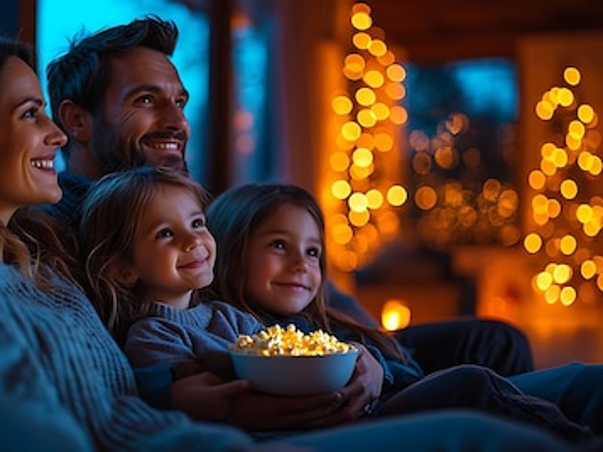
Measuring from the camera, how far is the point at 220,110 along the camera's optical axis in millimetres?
4804

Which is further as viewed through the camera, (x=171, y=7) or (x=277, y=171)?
(x=277, y=171)

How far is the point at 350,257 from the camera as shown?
20.0ft

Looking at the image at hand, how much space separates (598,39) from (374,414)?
632 centimetres

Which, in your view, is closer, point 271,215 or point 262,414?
point 262,414

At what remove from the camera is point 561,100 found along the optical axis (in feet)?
24.2

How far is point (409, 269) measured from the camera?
473 cm

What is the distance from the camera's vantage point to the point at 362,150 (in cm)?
644

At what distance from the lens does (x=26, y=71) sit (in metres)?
1.49

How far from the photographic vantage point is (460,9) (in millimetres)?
7187

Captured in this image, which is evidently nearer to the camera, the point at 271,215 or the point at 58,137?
the point at 58,137

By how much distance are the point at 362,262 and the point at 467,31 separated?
2.62m

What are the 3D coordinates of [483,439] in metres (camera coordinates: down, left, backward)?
(0.24, -0.20, -1.08)

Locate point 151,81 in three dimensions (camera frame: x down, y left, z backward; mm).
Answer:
(-337, 350, -2212)

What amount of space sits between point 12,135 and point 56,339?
13.5 inches

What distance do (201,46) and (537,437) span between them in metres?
3.94

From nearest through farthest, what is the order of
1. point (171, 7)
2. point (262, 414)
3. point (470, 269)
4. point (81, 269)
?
point (262, 414) < point (81, 269) < point (171, 7) < point (470, 269)

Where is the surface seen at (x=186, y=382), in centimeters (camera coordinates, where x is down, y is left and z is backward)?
(23, 17, -141)

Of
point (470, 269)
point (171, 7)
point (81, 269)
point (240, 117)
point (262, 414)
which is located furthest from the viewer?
point (470, 269)

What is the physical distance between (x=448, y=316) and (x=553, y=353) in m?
0.75

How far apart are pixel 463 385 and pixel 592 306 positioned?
581 cm

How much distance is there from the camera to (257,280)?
188 cm

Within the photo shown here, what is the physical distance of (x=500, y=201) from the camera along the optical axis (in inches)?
331
